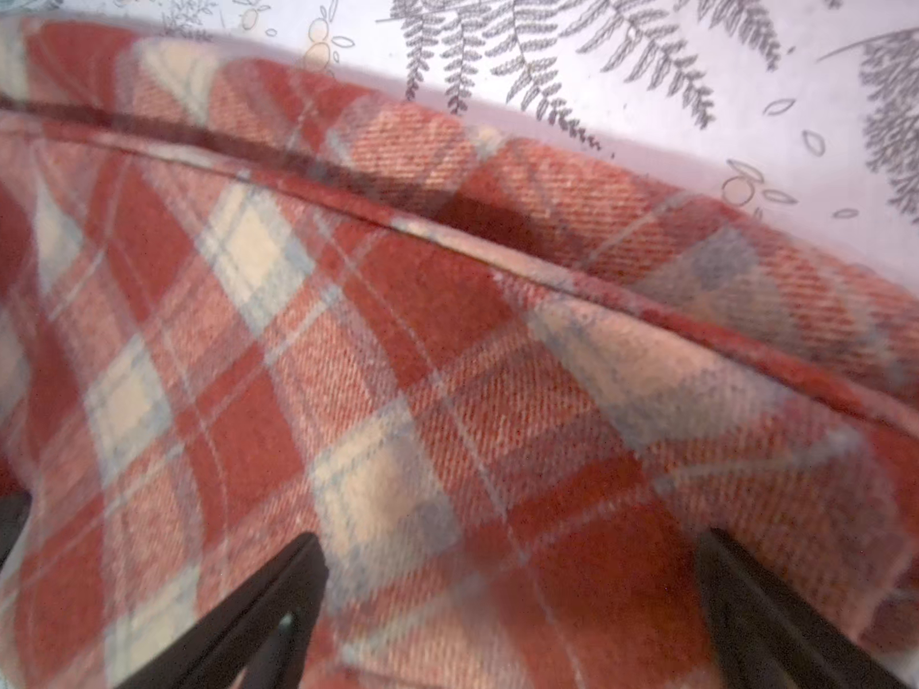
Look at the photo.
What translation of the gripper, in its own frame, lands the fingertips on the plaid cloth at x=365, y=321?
left: 43 mm / up: 37 mm / forward: 47 mm
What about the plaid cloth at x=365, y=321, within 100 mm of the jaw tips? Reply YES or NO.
YES
